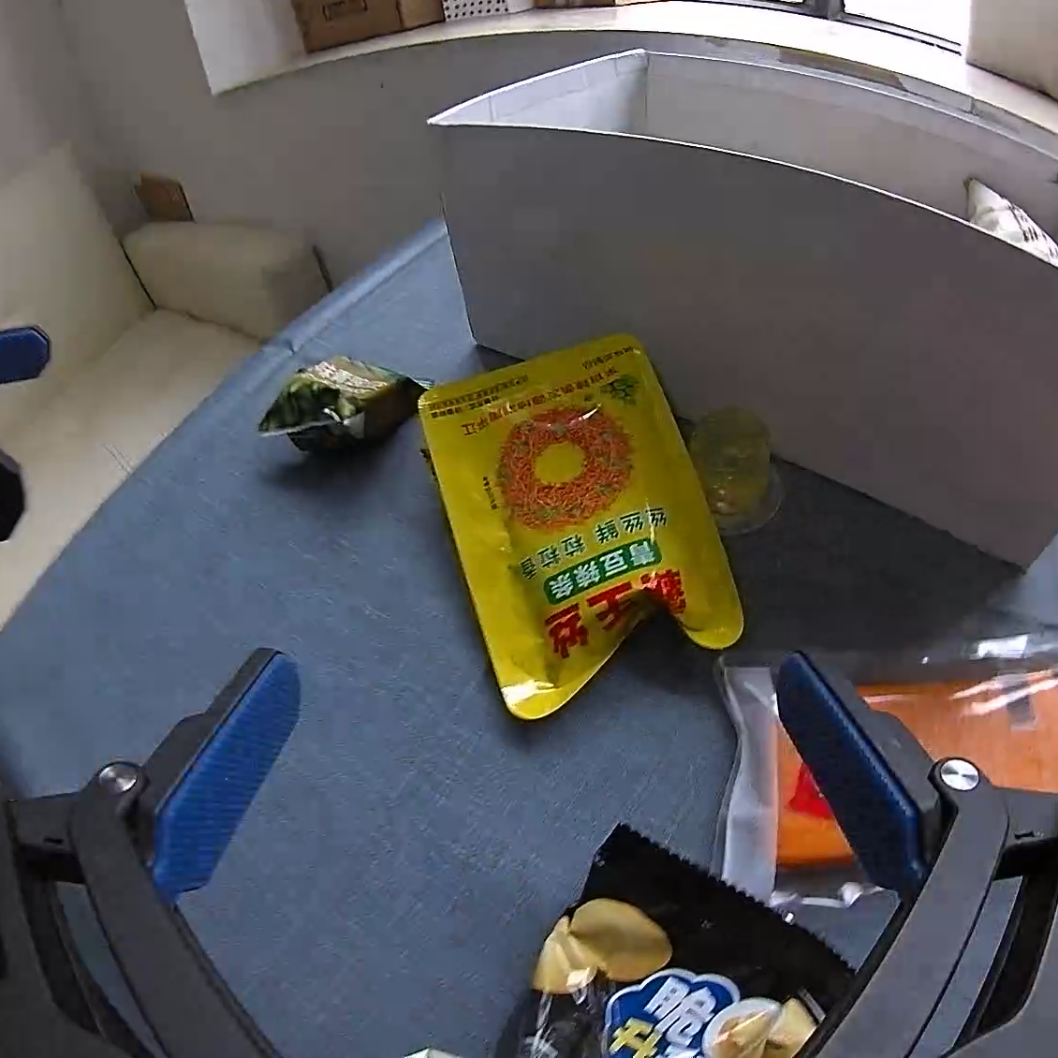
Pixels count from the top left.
black chip bag in frame: yes
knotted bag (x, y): no knotted bag in this image
viewer distance to the orange packet @ (984, 741) (centimetres): 12.2
pixel of the white box: (806, 328)
the yellow bag physical width (centimetres): 8.3
